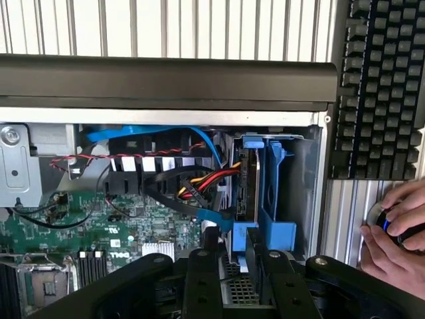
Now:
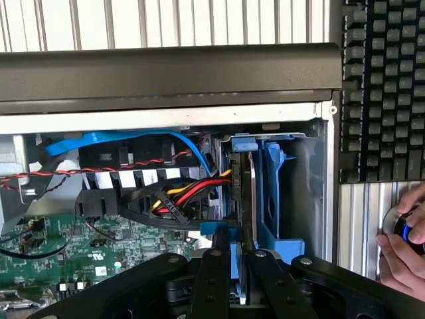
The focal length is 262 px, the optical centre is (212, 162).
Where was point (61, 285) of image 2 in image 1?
[81, 253]
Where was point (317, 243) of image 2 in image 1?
[306, 227]
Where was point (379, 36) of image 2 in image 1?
[377, 49]
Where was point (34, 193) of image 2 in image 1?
[78, 171]
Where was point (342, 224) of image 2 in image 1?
[331, 215]
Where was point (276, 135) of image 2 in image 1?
[279, 136]
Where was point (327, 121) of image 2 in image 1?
[322, 127]
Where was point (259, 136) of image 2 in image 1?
[265, 136]
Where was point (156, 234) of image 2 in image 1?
[166, 214]
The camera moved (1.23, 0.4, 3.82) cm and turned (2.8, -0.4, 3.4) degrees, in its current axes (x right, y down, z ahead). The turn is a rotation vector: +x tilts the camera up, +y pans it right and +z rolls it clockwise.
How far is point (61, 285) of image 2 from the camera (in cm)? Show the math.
Match in image 1: (81, 253)
Lens distortion: small
Without the rotation = (81, 253) rotated by (-2.8, 0.4, -3.4) degrees = (87, 275)
Disparity in x = 87 − 61 = 26 px
Pixels from centre = 87 − 212 = -125 px
Depth = (focal length × move right − pixels from centre × move ahead) / disparity = (262 × 1.23 − (-125) × 3.82) / 26 = (322.26 − (-477.5)) / 26 = 799.76 / 26 = 30.8 cm
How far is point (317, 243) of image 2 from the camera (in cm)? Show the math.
Match in image 1: (306, 227)
Lens distortion: small
Without the rotation = (306, 227) rotated by (-2.8, 0.4, -3.4) degrees = (313, 235)
Disparity in y = 235 − 243 = -8 px, too small to triangulate
Depth by eye ≈ 19.1 cm
